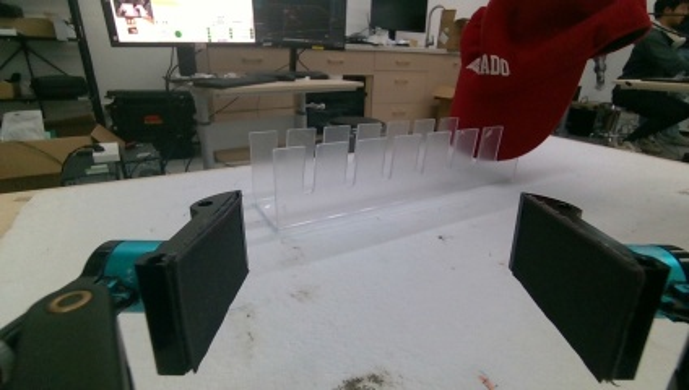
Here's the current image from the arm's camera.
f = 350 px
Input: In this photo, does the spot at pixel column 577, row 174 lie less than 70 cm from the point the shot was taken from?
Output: yep
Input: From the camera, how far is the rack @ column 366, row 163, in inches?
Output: It's 12.2 in away.
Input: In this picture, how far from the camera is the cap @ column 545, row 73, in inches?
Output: 14.3 in from the camera.
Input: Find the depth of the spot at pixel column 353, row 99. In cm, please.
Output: The spot at pixel column 353, row 99 sits about 281.6 cm away.
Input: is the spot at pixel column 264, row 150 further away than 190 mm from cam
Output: yep
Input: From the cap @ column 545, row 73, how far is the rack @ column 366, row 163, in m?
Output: About 0.219 m.
